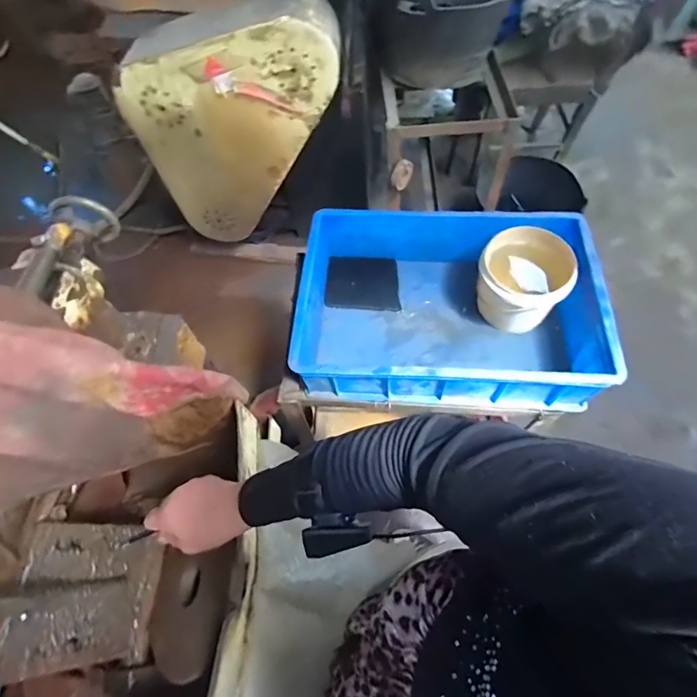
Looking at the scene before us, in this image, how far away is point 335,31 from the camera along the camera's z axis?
36.75 inches

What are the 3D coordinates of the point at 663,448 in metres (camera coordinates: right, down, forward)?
(0.995, 0.311, 1.314)

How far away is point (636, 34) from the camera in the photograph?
49.36 inches

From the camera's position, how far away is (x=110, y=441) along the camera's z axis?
1.875 feet

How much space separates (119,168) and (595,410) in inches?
83.73

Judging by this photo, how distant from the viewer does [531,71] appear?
1.414 m

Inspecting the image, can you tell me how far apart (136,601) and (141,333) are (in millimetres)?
441

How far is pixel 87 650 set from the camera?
1.730ft

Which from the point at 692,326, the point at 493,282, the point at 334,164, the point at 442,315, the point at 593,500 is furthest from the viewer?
the point at 692,326

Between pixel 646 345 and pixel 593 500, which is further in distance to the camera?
pixel 646 345

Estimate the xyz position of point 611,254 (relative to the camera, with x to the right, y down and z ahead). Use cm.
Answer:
(104.9, -37.9, 161.2)

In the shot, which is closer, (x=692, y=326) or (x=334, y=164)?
(x=334, y=164)

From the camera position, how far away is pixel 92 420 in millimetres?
554

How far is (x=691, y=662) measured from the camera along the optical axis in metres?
0.144

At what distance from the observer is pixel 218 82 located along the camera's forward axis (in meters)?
0.994

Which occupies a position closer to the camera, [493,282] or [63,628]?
[63,628]

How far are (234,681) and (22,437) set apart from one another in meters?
0.384

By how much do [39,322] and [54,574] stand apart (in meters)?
0.304

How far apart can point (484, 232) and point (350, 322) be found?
12.76 inches

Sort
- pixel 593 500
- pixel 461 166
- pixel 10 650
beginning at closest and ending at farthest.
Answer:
pixel 593 500
pixel 10 650
pixel 461 166

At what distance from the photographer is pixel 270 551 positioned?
58.4 centimetres

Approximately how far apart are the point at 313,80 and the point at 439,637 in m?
1.106

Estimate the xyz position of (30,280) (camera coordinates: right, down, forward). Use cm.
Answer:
(-42.2, -9.2, 54.9)
